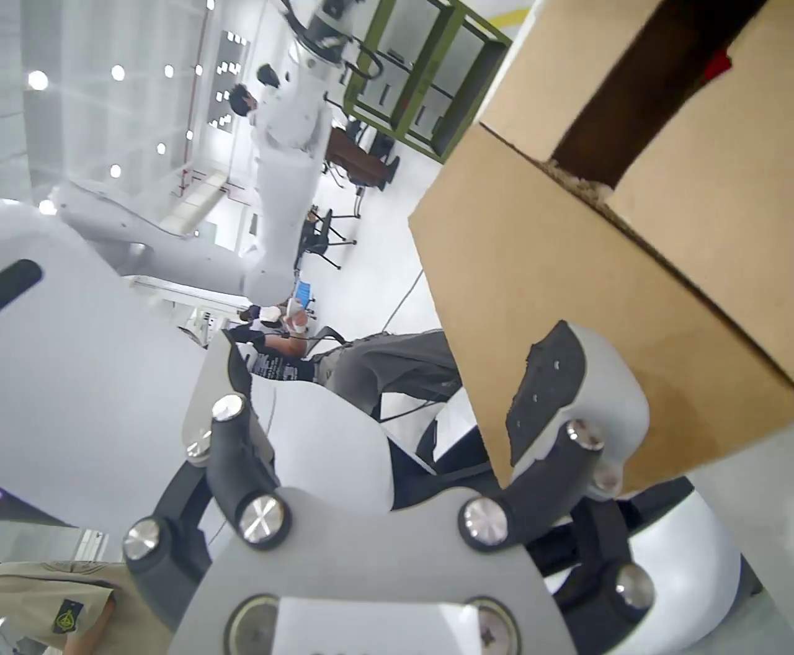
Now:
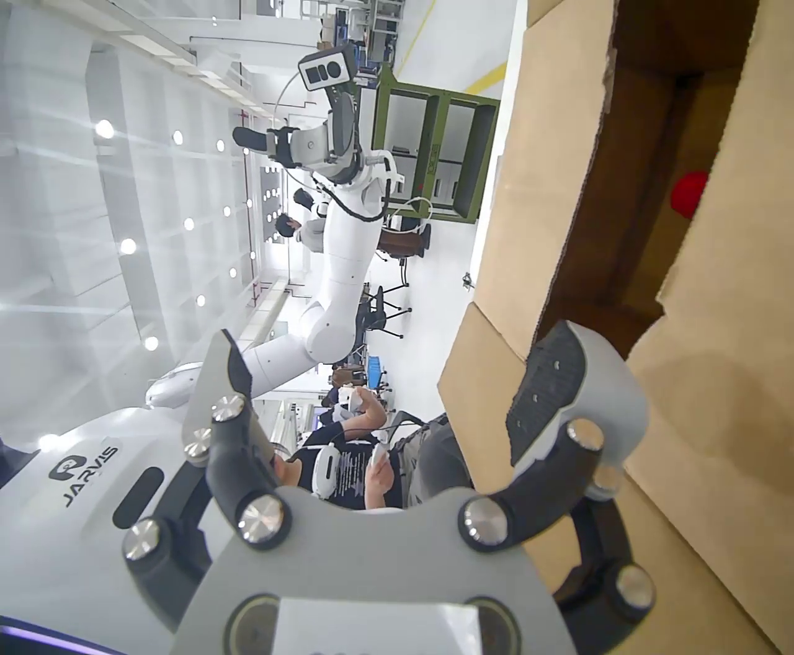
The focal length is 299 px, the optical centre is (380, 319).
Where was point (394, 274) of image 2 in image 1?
[348, 202]
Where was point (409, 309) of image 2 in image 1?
[354, 241]
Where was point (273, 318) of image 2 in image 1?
[200, 216]
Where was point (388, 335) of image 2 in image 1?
[326, 263]
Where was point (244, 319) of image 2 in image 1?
[165, 207]
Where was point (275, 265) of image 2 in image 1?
[215, 156]
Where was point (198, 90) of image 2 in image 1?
out of view
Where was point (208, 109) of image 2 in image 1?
out of view
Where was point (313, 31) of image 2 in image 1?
out of view
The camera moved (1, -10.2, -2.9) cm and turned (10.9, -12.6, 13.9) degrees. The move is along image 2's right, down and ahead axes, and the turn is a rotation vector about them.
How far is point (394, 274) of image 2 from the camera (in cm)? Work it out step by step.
Match in image 1: (348, 202)
Lens distortion: small
Without the rotation = (348, 202) rotated by (-10.9, 12.6, -13.9) degrees = (395, 267)
Disparity in y = 267 - 274 = -7 px, too small to triangulate
Estimated depth ≈ 420.9 cm
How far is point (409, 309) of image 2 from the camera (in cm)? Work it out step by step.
Match in image 1: (354, 241)
Lens distortion: small
Without the rotation = (354, 241) rotated by (-10.9, 12.6, -13.9) degrees = (409, 300)
Disparity in y = 300 - 309 = -9 px, too small to triangulate
Estimated depth ≈ 359.4 cm
